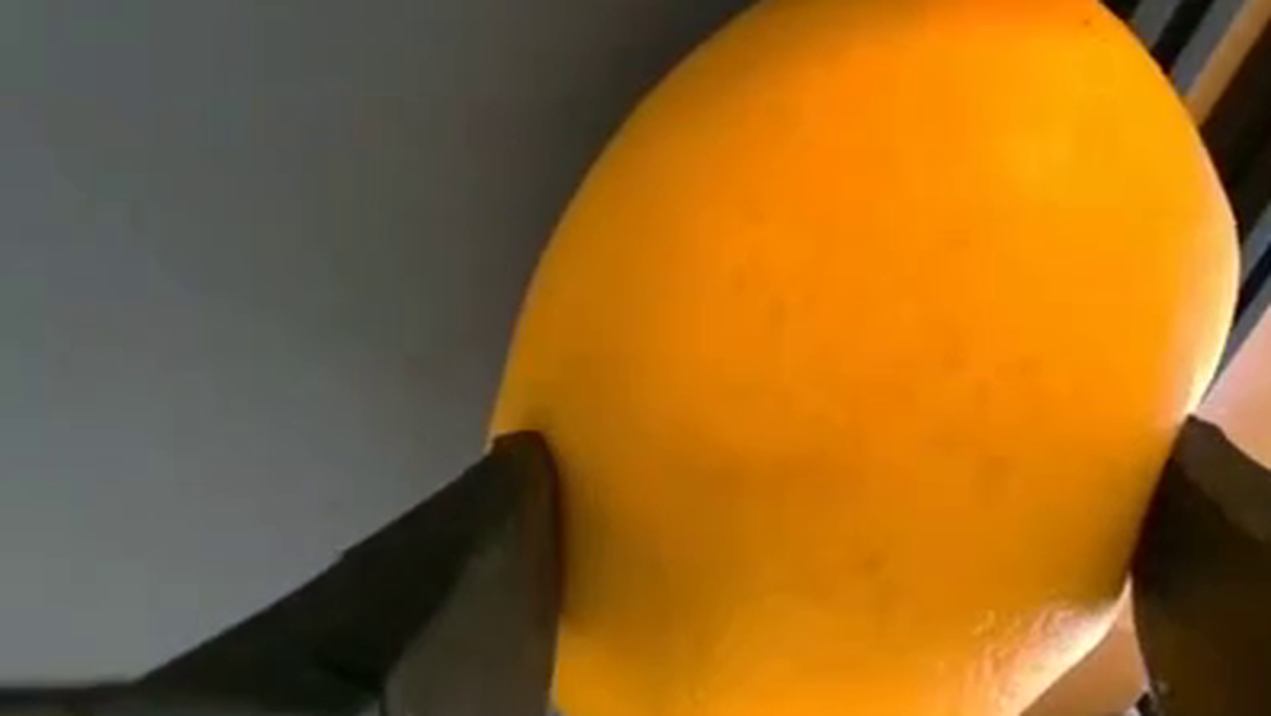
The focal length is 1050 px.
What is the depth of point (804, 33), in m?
0.096
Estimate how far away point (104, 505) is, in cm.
12.6
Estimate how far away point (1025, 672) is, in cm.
9.8
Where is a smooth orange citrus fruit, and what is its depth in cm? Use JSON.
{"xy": [881, 296], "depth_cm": 8.9}
